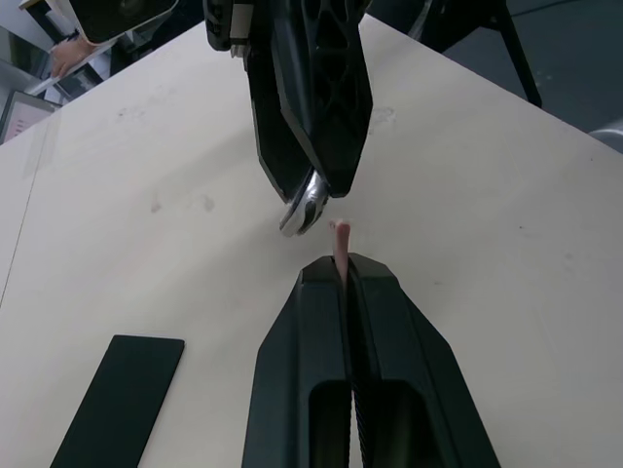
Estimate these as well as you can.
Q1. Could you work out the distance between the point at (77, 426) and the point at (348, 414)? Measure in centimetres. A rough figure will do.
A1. 20 centimeters.

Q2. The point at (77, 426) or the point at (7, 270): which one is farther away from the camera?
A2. The point at (7, 270).

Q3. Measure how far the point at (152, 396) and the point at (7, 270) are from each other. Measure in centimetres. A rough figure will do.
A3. 24 centimeters.

